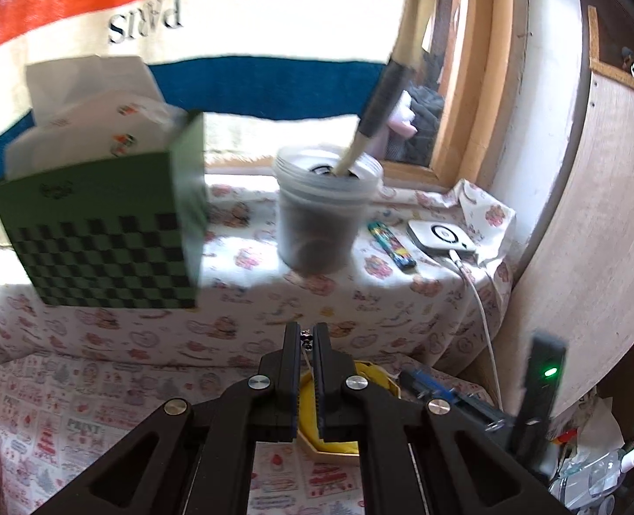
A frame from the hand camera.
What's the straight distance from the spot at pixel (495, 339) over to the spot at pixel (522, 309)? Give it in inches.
2.8
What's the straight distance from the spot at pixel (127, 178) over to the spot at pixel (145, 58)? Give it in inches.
6.2
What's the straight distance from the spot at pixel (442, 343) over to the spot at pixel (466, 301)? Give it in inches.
3.0
